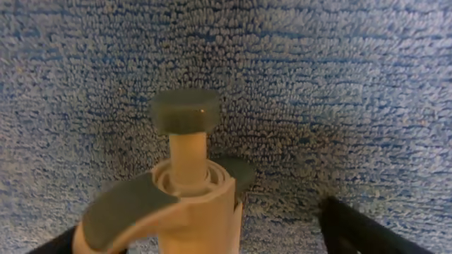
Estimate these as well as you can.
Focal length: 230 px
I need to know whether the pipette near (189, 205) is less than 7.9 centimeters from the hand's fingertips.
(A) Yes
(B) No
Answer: (A) Yes
